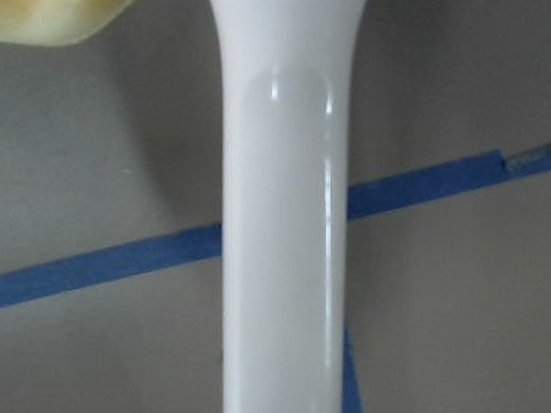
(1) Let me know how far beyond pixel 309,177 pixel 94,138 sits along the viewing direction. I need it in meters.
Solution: 0.048 m
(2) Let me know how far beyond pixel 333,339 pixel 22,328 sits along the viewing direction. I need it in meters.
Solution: 0.058 m
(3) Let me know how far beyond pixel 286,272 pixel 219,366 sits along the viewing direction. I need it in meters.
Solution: 0.076 m
